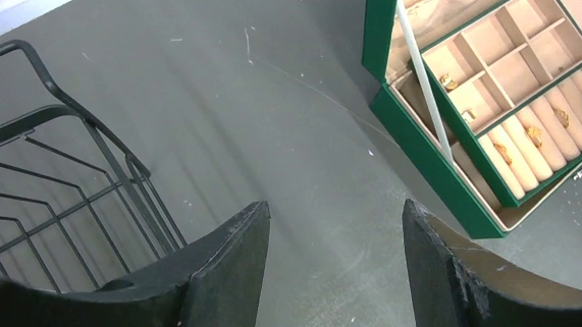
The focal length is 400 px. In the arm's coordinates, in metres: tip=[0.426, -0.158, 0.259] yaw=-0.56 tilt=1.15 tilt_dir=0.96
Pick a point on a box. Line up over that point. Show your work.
Box: at (533, 53)
Going straight down, the gripper lands at: (308, 248)
Gap right in the picture ≈ 0.192 m
Gap up in the picture ≈ 0.166 m
Picture right, in the arm's axes = (cos(yaw), sin(yaw)) = (cos(-0.56), sin(-0.56)) = (0.847, -0.531)
Picture up, in the arm's axes = (-sin(yaw), cos(yaw)) = (0.531, 0.847)
Move = gap right * picture right + gap up * picture up = 0.192 * (0.847, -0.531) + 0.166 * (0.531, 0.847) = (0.251, 0.039) m
Target = tip + move = (0.426, -0.158) + (0.251, 0.039) = (0.677, -0.119) m
Distance to move = sqrt(0.251^2 + 0.039^2) = 0.254 m
Lined up already (within 0.02 m)? 0.254 >= 0.02, so no
